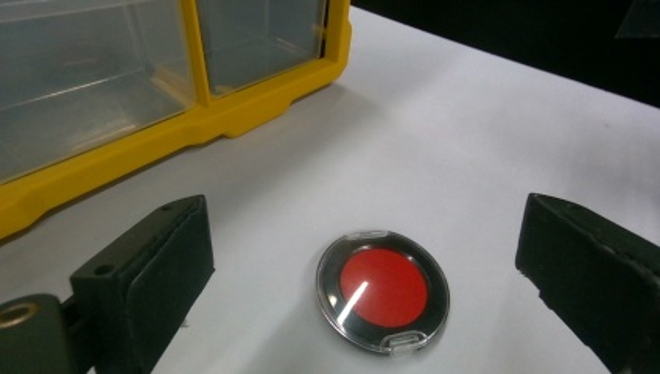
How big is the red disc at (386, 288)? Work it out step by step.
True size ≈ 4.0 cm
Endpoints: (345, 268), (424, 307)
Size in pixels = √((424 - 345)² + (307 - 268)²) = 88 px
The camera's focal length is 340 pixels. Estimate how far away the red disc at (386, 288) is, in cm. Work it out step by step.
Depth = focal length · true size / size in pixels = 340 · 4.0 / 88 = 15.5 cm
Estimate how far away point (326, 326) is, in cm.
14.7
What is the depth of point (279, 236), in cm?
17.9
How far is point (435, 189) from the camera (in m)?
0.220
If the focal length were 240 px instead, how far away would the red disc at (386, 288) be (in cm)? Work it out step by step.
Depth = focal length · true size / size in pixels = 240 · 4.0 / 88 = 10.9 cm
